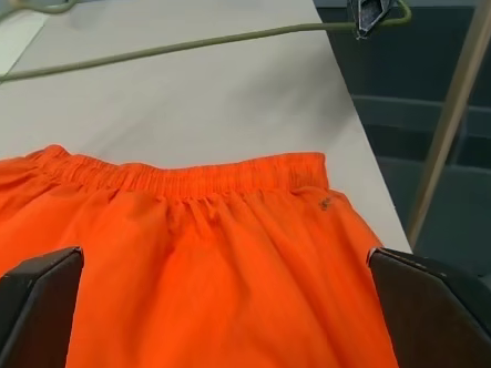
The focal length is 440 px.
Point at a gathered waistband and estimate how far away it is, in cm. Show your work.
Pixel: (299, 170)
Endpoints: (44, 169), (325, 177)
Span in pixels = √((325 − 44)² + (177 − 169)²) = 281 px
Physical span ≈ 19.8 cm
Distance from the camera = focal length × physical span ÷ span in pixels = 440 × 19.8 ÷ 281 = 31.0 cm
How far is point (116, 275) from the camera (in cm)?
23.6
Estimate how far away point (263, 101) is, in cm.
39.9
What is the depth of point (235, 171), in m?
0.298
